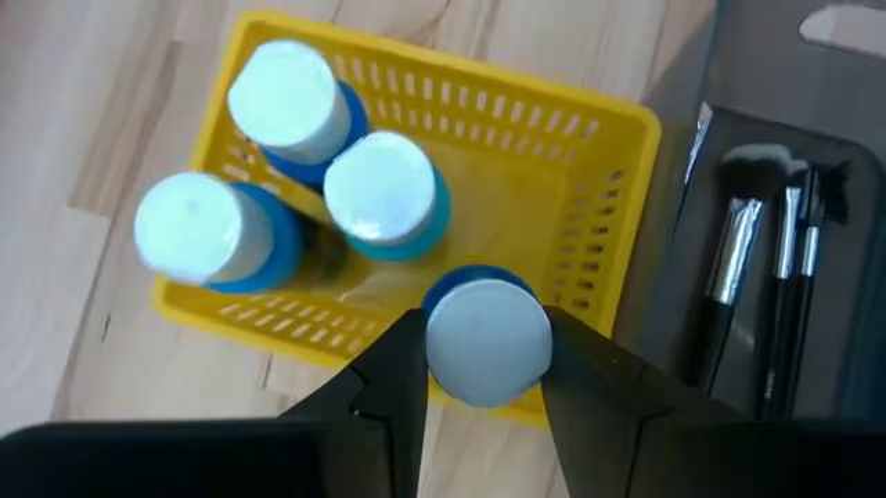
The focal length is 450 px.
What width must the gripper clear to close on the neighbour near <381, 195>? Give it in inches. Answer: 1.1 in
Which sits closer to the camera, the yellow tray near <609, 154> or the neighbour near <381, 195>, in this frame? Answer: the neighbour
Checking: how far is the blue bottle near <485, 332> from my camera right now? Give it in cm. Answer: 9.3 cm
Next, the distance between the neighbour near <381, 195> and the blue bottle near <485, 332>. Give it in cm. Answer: 4.1 cm
